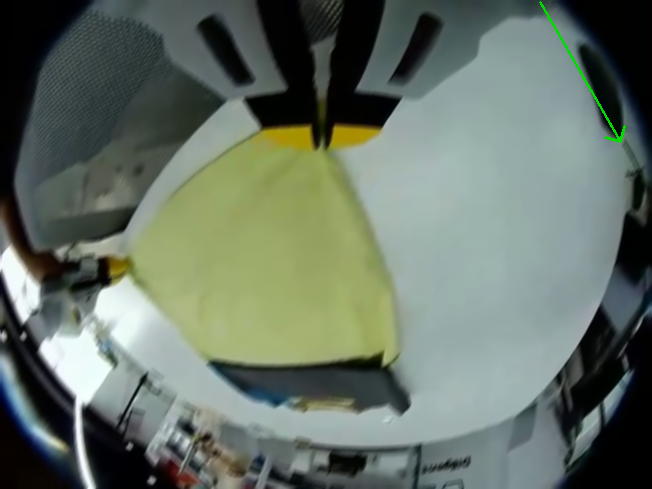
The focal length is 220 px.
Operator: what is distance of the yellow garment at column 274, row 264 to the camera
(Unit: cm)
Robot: 17.3
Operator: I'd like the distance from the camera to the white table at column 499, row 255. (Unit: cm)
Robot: 12.8
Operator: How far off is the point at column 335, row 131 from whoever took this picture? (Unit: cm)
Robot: 9.0
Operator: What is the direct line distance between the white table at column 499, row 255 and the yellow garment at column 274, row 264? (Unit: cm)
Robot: 18.5
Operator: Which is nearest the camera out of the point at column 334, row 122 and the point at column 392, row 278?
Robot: point at column 334, row 122
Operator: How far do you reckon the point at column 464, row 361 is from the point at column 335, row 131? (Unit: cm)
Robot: 28.5
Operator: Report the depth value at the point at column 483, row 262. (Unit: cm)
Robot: 13.5
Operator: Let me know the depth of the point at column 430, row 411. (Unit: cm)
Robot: 30.2
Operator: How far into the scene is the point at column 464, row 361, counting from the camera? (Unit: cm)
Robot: 19.9
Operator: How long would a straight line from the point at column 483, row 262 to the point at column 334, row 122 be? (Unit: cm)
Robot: 14.8
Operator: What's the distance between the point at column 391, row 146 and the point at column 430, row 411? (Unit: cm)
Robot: 47.8
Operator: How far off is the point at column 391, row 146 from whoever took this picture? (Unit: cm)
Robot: 11.3
